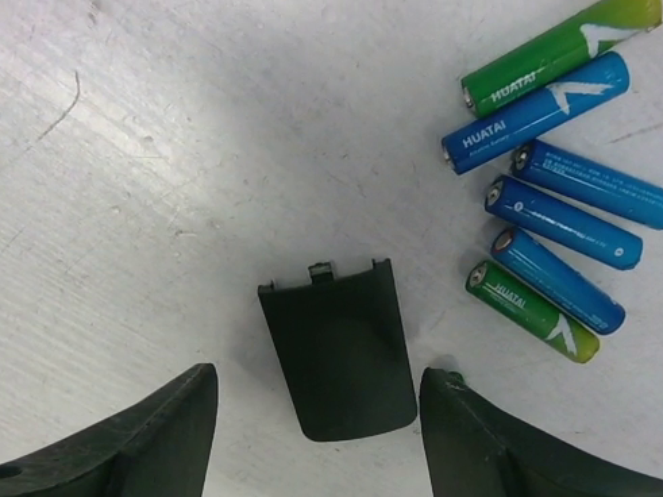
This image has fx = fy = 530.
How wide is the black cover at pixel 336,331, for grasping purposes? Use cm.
Best guess: 3.7 centimeters.
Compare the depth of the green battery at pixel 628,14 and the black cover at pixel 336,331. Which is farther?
It's the black cover.
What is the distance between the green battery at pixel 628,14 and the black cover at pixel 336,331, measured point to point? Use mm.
102 millimeters or so.
